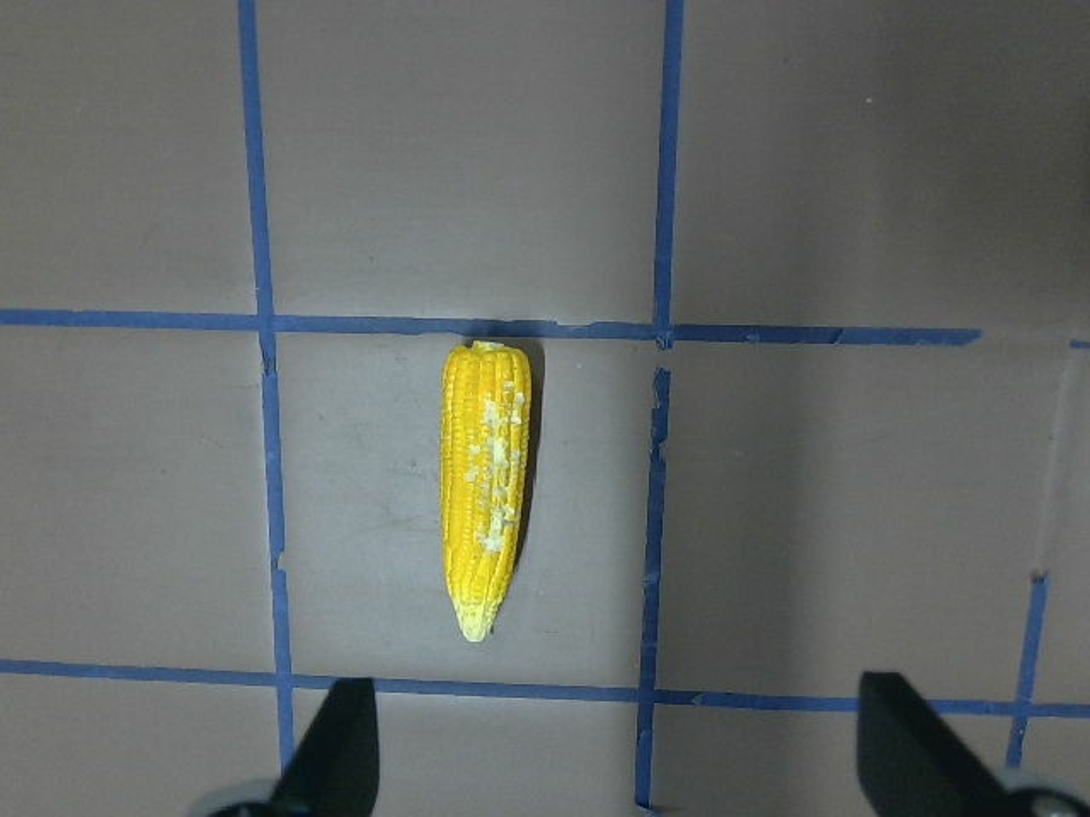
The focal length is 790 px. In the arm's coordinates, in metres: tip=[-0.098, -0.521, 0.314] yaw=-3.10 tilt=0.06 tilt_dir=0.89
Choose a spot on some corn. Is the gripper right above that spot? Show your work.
Corn: pixel (486, 375)
Spot straight below the gripper: (595, 421)
Offset right in the picture ≈ -0.060 m
Offset up in the picture ≈ 0.035 m
Picture right, in the arm's axes = (cos(yaw), sin(yaw)) = (cos(-3.10), sin(-3.10)) = (-0.999, -0.042)
Picture up, in the arm's axes = (-sin(yaw), cos(yaw)) = (0.042, -0.999)
Move = offset right * picture right + offset up * picture up = -0.060 * (-0.999, -0.042) + 0.035 * (0.042, -0.999) = (0.061, -0.032) m
Goal = tip + move = (-0.098, -0.521) + (0.061, -0.032) = (-0.037, -0.553) m
Distance to move = sqrt(0.061^2 + (-0.032)^2) = 0.069 m
Lined up (within 0.02 m)? 0.069 >= 0.02, so no
